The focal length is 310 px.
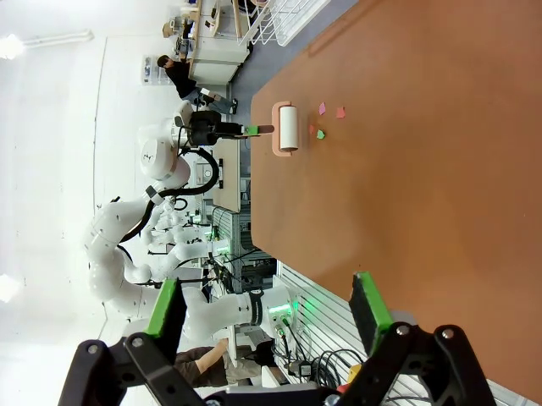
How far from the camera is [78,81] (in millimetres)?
3720

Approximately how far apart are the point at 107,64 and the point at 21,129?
5.517 ft

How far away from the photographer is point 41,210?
3.642m

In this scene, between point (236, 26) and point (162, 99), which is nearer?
point (236, 26)

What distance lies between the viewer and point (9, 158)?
3365mm

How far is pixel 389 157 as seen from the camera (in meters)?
0.472

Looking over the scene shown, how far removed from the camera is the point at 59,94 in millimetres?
3623

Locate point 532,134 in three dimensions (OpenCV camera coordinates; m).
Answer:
(0.280, -0.081, 0.236)

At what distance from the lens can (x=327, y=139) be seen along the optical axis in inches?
26.26

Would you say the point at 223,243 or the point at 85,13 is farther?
the point at 85,13

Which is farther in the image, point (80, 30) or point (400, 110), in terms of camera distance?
point (80, 30)

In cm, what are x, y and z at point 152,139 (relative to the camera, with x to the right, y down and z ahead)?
(-32.1, -18.9, 77.3)

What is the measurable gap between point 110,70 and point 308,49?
14.488ft

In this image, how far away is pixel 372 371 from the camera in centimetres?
8.0

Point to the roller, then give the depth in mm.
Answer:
(288, 127), 720 mm

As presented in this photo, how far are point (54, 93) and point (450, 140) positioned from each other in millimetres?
5065

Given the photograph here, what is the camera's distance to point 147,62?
4.126m

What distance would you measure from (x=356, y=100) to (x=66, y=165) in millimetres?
4544
